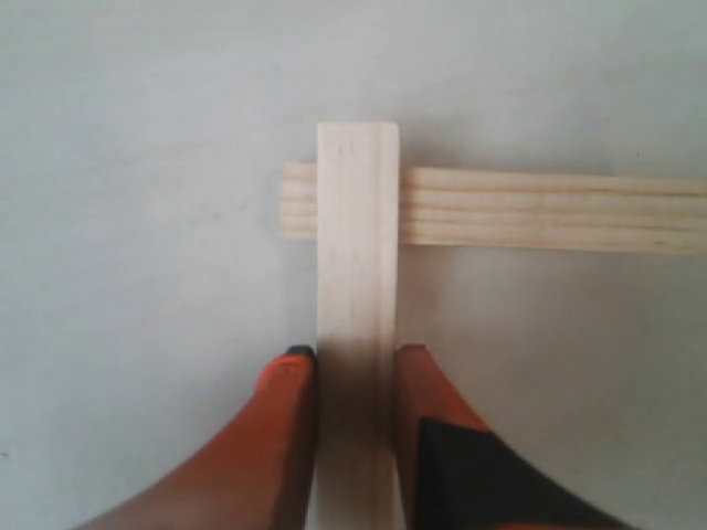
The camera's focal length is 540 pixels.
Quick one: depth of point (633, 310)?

That's 15.5 cm.

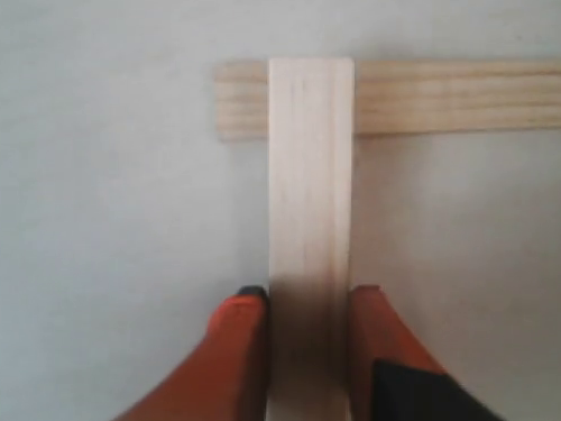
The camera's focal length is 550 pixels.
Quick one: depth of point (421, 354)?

That's 8.7 cm.

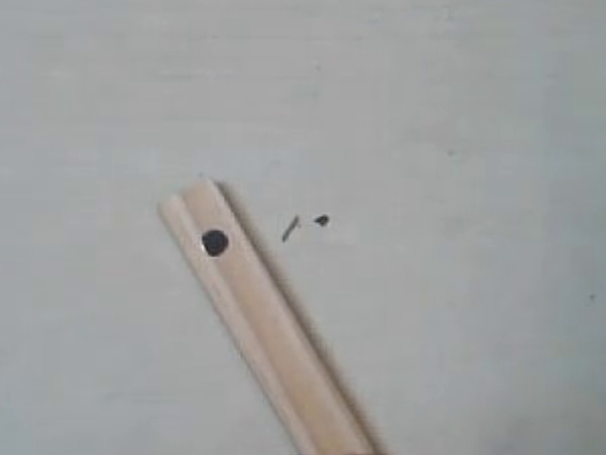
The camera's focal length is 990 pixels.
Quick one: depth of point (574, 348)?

That's 29.6 cm.

